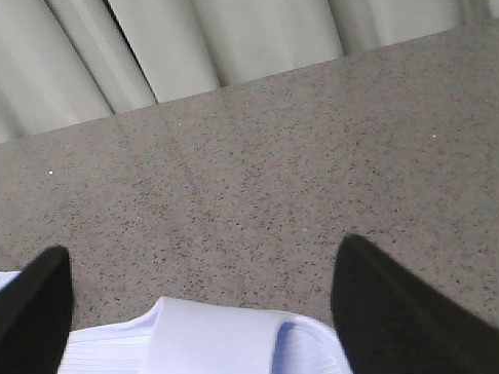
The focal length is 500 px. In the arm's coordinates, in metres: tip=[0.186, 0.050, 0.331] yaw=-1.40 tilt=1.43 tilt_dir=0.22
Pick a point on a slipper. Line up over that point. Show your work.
Slipper: at (187, 348)
Where the gripper would land: below the picture
Error right in the picture ~ -0.071 m
Error up in the picture ~ 0.112 m
Picture right, in the arm's axes = (cos(yaw), sin(yaw)) = (cos(-1.40), sin(-1.40)) = (0.170, -0.985)
Picture up, in the arm's axes = (-sin(yaw), cos(yaw)) = (0.985, 0.170)
Move = error right * picture right + error up * picture up = -0.071 * (0.170, -0.985) + 0.112 * (0.985, 0.170) = (0.098, 0.089) m
Target = tip + move = (0.186, 0.050) + (0.098, 0.089) = (0.284, 0.139) m
Distance to move = sqrt(0.098**2 + 0.089**2) = 0.132 m
Already lined up (within 0.02 m)? 0.132 >= 0.02, so no
